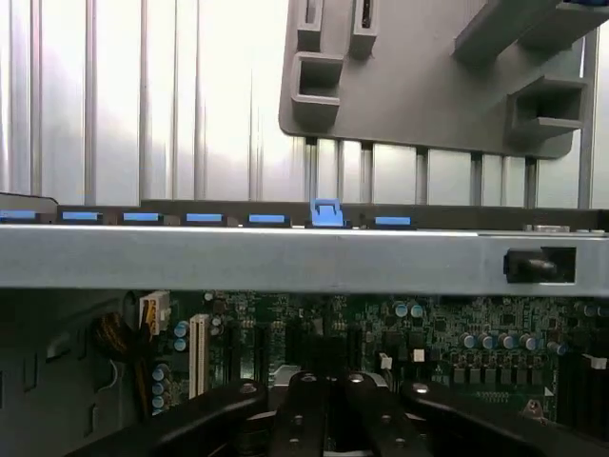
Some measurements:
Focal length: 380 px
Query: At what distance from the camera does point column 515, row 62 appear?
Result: 26.1 cm
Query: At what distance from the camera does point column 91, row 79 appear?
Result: 26.2 cm
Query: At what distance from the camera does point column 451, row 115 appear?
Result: 26.3 cm
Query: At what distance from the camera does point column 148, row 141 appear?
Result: 26.3 cm
